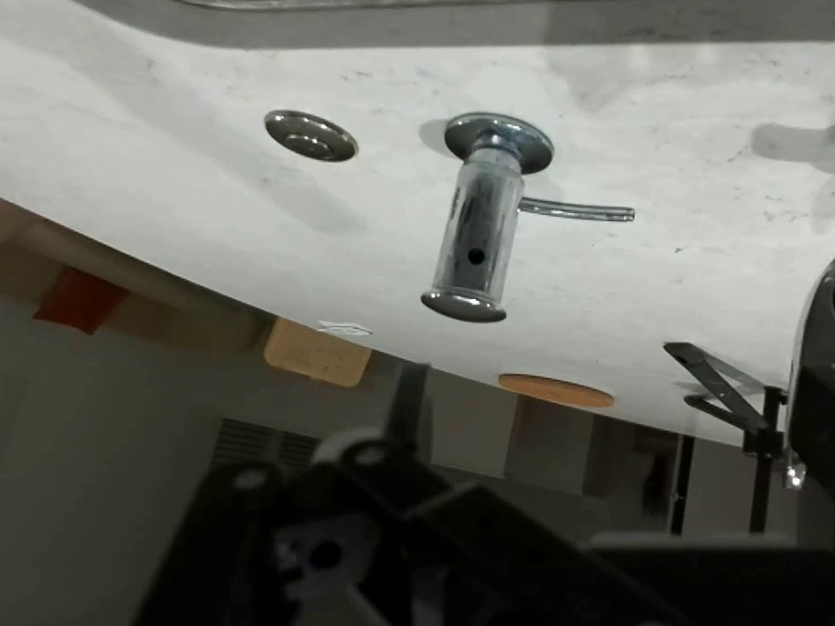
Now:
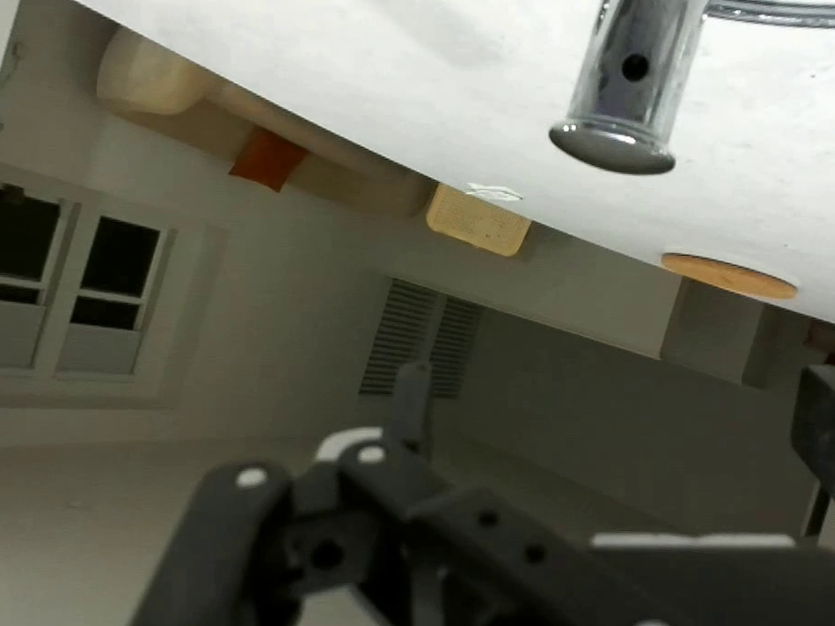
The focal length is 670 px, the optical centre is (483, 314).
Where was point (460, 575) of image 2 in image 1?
on the gripper
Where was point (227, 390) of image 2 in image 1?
[19, 567]
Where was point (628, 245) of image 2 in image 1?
[468, 369]
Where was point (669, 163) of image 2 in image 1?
[502, 314]
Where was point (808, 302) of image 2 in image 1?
[625, 409]
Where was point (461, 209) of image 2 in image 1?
[300, 343]
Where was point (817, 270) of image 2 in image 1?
[625, 380]
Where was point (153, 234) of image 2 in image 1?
out of view
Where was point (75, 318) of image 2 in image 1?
out of view
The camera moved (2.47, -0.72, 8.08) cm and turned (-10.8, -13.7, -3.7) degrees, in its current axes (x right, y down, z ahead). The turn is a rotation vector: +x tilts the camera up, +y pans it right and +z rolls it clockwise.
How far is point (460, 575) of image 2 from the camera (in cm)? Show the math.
Match in image 1: it moves with the camera, so can't triangulate
Depth ≈ 8.7 cm
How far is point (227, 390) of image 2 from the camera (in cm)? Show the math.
Match in image 1: (19, 567)
Lens distortion: small
With the camera's turn undone = (19, 567) rotated by (10.8, 13.7, 3.7) degrees = (231, 389)
Disparity in x = 231 - 227 = 4 px, too small to triangulate
Depth ≈ 638.4 cm
